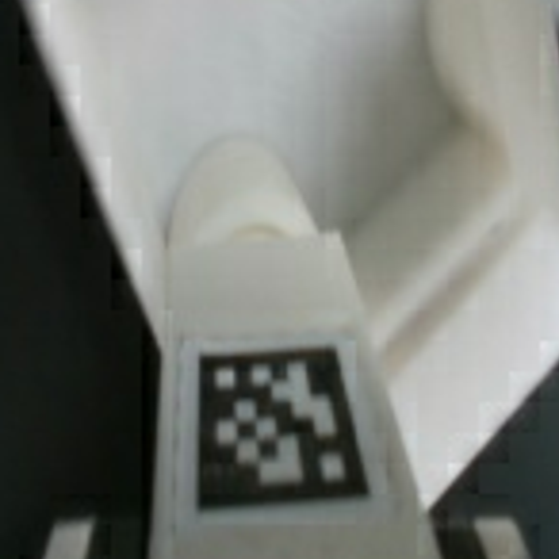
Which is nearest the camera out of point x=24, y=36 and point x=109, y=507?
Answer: point x=24, y=36
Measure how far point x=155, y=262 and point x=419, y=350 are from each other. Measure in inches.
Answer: 2.2
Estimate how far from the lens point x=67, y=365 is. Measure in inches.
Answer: 5.6
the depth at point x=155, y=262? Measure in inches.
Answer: 4.9
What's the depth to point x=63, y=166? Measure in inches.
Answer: 5.2
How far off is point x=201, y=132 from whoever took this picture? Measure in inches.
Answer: 5.4
